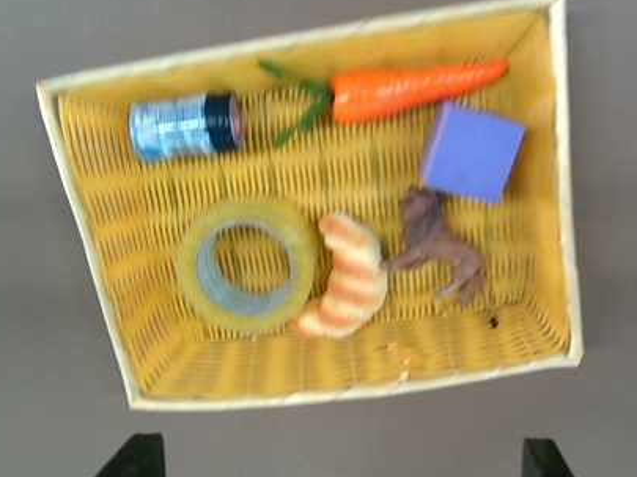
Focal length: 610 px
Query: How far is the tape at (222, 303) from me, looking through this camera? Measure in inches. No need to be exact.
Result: 20
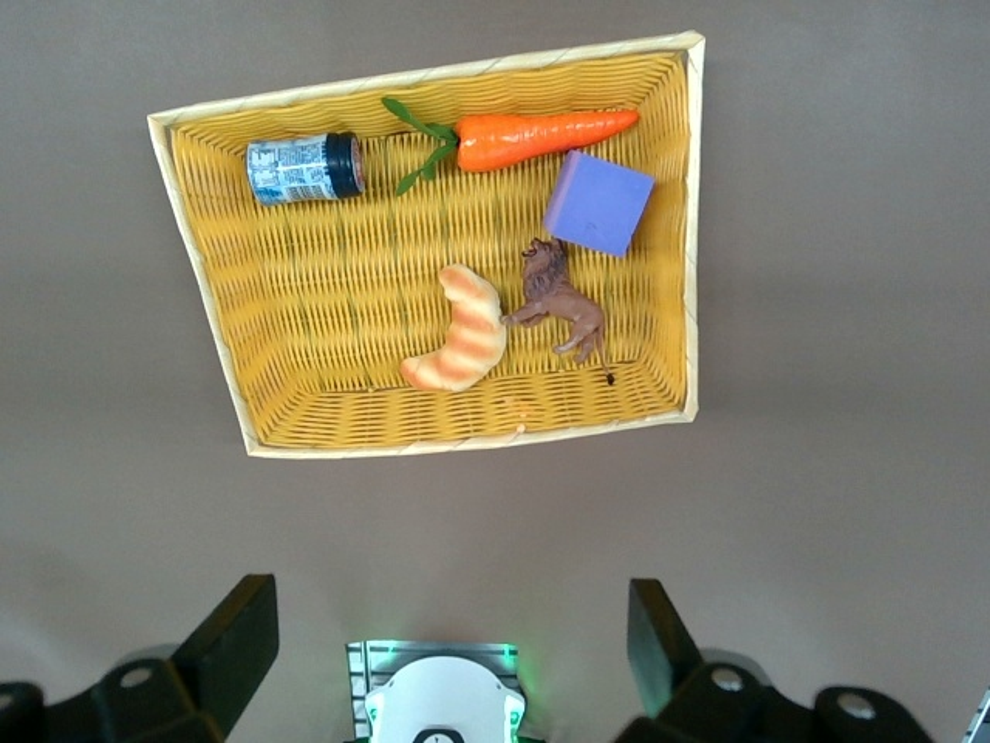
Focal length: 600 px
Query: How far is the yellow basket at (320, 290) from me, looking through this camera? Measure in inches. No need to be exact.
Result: 21
